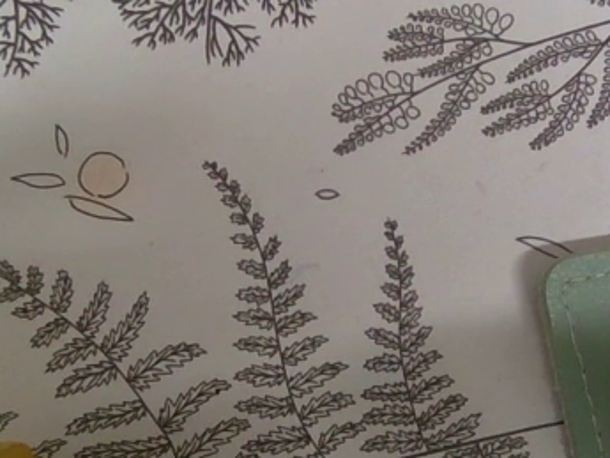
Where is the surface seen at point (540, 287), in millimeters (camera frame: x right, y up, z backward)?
(34, -8, -98)

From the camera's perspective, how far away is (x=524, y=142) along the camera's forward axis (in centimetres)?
10.1

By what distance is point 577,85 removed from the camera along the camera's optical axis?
101mm

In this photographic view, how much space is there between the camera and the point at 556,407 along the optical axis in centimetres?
9.5

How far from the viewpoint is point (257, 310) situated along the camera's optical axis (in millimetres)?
101

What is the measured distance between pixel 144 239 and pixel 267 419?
32mm

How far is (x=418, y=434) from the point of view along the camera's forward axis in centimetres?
9.6

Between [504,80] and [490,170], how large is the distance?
0.047 feet

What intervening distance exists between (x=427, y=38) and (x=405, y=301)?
40 millimetres

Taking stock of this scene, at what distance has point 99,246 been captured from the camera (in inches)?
4.09

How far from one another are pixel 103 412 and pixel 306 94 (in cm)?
5.5

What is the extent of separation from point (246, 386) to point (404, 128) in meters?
0.044

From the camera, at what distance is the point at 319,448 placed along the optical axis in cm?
9.7

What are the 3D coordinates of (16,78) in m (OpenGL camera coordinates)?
(-0.044, 0.023, -0.109)

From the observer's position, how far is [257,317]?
3.96 inches

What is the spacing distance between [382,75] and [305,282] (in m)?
0.033

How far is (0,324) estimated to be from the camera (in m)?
0.104

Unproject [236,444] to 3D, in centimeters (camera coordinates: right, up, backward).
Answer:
(-0.9, -3.0, -9.8)
